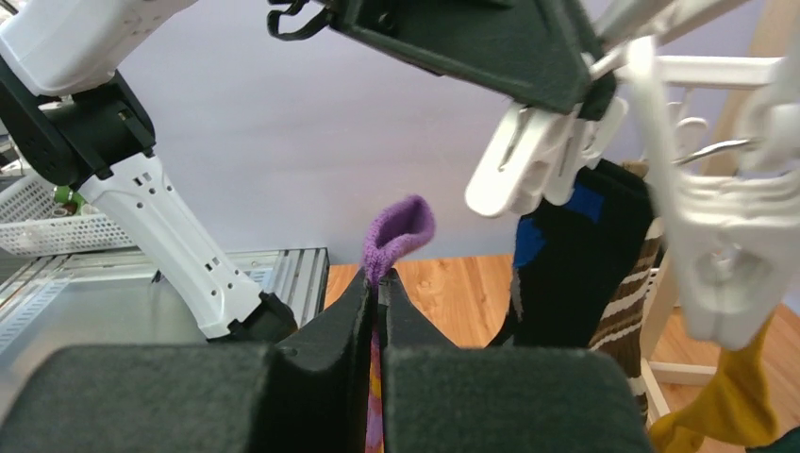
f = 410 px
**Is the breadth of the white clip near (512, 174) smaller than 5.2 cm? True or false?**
true

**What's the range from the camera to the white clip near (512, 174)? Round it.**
I'd say 12 cm.

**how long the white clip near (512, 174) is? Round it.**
Best guess, 3 cm.

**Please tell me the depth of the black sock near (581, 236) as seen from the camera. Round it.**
The black sock near (581, 236) sits about 18 cm away.

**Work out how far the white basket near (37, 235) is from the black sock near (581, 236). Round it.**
About 97 cm apart.

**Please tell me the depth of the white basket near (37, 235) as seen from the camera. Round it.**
That's 77 cm.

